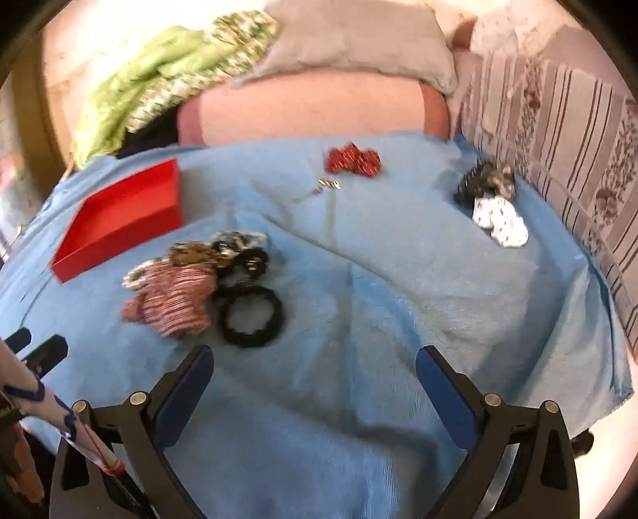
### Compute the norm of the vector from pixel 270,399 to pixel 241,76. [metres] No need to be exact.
0.72m

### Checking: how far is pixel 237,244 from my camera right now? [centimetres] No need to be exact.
24cm

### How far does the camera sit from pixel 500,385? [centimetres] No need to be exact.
13cm

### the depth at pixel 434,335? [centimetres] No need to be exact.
17cm

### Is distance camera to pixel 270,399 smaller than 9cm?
No

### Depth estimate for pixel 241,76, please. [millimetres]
474mm

